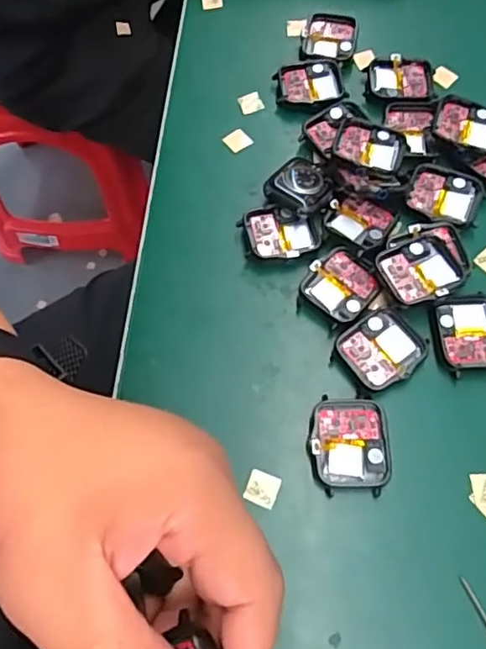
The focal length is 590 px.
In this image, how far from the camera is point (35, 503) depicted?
0.181 meters

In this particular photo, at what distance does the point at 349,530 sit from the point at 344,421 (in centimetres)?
5.2

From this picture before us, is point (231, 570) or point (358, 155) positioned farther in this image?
point (358, 155)

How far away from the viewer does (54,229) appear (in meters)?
1.034

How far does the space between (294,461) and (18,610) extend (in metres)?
0.158

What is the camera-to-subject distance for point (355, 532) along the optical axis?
11.58 inches

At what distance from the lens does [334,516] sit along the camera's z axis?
29.8 centimetres

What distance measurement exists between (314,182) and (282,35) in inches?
5.53

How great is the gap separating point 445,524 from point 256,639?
14.0 cm

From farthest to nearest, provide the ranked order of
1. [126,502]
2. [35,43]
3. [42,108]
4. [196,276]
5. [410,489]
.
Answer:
1. [42,108]
2. [35,43]
3. [196,276]
4. [410,489]
5. [126,502]

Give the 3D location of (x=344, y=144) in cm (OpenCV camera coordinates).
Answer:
(6.3, -11.2, 35.8)

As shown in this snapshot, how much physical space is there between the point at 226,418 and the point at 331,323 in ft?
0.255

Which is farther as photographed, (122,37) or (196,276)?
(122,37)

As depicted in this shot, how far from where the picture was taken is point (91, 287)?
51.1 centimetres

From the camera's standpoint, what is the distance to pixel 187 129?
39.9 centimetres

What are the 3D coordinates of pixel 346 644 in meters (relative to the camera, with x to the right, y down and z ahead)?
(0.046, 0.143, 0.278)

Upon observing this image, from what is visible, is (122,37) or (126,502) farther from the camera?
(122,37)

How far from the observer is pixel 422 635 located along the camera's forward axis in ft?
0.912

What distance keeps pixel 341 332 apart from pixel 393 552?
0.362 feet

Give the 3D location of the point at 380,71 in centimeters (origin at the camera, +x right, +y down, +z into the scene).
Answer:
(9.5, -17.5, 39.5)

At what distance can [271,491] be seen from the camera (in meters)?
0.303

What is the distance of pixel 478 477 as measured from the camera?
0.992 feet

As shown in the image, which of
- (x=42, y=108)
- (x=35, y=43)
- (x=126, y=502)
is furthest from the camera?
(x=42, y=108)
